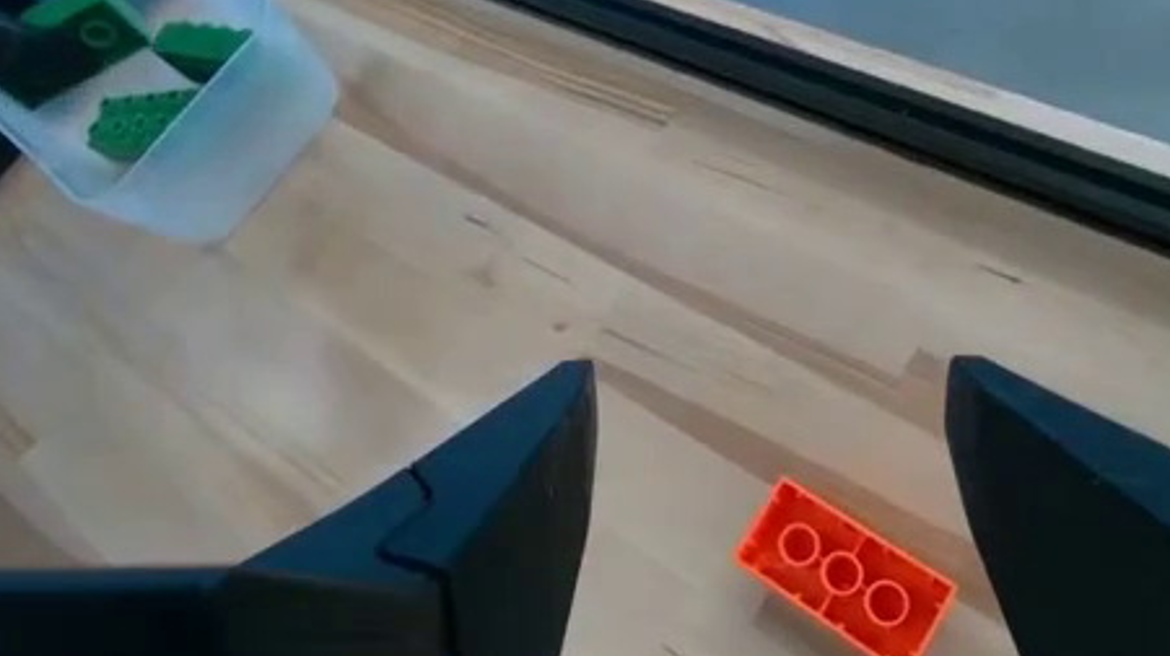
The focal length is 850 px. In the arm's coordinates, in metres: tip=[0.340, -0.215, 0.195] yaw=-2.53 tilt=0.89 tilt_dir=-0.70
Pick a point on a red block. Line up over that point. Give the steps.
Red block: pixel (844, 563)
Where the gripper would land: (907, 572)
Error right in the picture ≈ -0.020 m
Error up in the picture ≈ 0.004 m
Picture right, in the arm's axes = (cos(yaw), sin(yaw)) = (cos(-2.53), sin(-2.53)) = (-0.819, -0.574)
Picture up, in the arm's axes = (-sin(yaw), cos(yaw)) = (0.574, -0.819)
Move = error right · picture right + error up · picture up = -0.020 · (-0.819, -0.574) + 0.004 · (0.574, -0.819) = (0.019, 0.008) m
Goal = tip + move = (0.340, -0.215) + (0.019, 0.008) = (0.359, -0.207) m
Distance to move = √(0.019² + 0.008²) = 0.021 m
Already lined up (within 0.02 m)? 0.021 ≥ 0.02, so no
